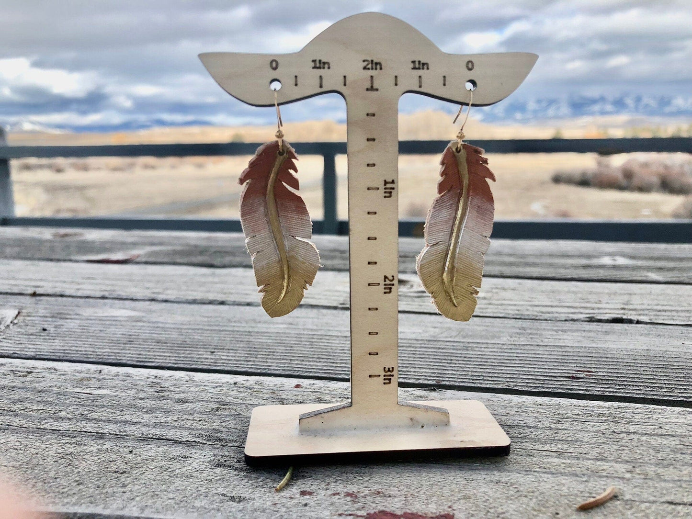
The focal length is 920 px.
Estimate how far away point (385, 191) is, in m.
0.241
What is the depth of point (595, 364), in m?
0.295
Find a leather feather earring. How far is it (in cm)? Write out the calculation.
Position in the image: (277, 227)
Edges: (275, 90), (285, 314)
Span in pixels = √((285 − 275)² + (314 − 90)²) = 224 px
Physical span ≈ 6.0 cm
Depth = focal length × physical span / span in pixels = 920 × 6.0 / 224 = 24.6 cm
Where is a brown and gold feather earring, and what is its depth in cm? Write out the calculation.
Position in the image: (457, 228)
Edges: (449, 317), (472, 91)
Span in pixels = √((472 − 449)² + (317 − 91)²) = 227 px
Physical span ≈ 6.1 cm
Depth = focal length × physical span / span in pixels = 920 × 6.1 / 227 = 24.7 cm
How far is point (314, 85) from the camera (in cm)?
23.5
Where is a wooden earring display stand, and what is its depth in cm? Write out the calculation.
Position in the image: (373, 234)
Edges: (369, 12), (369, 458)
Span in pixels = 458 − 12 = 446 px
Physical span ≈ 11.6 cm
Depth = focal length × physical span / span in pixels = 920 × 11.6 / 446 = 23.9 cm
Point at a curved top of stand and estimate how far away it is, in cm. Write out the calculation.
Position in the image: (368, 60)
Edges: (205, 65), (534, 62)
Span in pixels = √((534 − 205)² + (65 − 62)²) = 329 px
Physical span ≈ 8.5 cm
Depth = focal length × physical span / span in pixels = 920 × 8.5 / 329 = 23.8 cm
